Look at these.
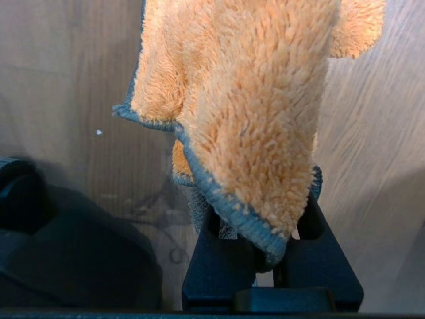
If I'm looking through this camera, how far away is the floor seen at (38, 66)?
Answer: Around 40.6 cm.
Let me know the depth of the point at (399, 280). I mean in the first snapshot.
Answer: Around 58.4 cm.
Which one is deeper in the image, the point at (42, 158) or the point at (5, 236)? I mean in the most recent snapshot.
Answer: The point at (42, 158) is deeper.
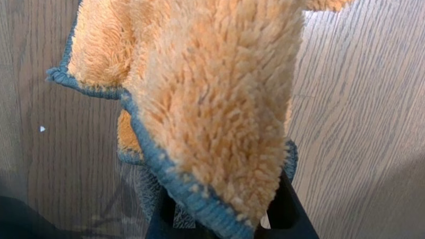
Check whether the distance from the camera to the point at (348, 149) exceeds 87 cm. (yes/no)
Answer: no
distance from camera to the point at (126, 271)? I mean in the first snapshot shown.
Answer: 45.2 cm, roughly.
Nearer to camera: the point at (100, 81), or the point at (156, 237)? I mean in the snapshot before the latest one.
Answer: The point at (100, 81) is closest.
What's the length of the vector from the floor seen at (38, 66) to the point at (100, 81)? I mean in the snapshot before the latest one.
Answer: About 8.5 cm apart.
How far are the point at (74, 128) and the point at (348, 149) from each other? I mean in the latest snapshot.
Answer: roughly 37.7 cm
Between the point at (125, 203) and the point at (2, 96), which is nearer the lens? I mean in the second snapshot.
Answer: Closer: the point at (2, 96)
